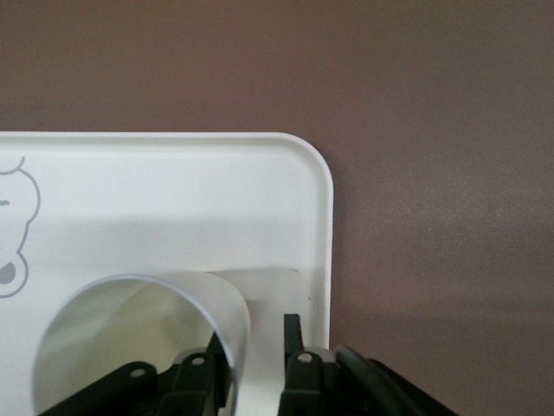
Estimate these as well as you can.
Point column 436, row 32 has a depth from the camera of 7.7 inches.
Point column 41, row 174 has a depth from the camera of 8.5 inches.
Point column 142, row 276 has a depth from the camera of 6.8 inches.
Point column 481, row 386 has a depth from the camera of 7.3 inches.
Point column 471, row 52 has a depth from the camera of 7.6 inches.
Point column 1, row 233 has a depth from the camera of 8.5 inches.
